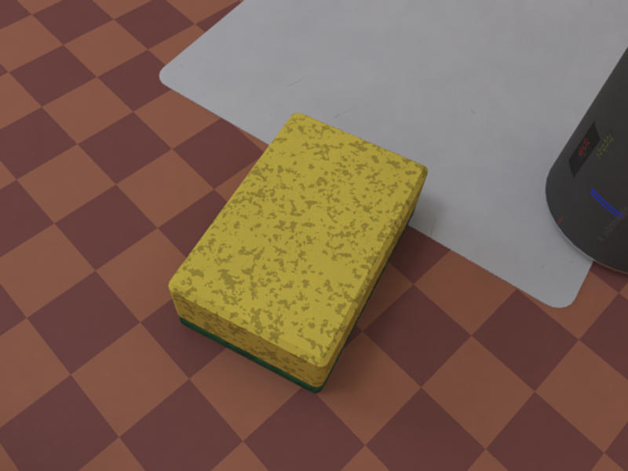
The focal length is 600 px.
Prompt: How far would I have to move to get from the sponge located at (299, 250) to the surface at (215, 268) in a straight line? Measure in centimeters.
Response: 2.8

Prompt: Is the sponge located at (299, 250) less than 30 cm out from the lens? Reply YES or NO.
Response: YES

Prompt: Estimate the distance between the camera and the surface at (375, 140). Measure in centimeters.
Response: 26.8

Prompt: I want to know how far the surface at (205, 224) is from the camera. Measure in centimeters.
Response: 24.1

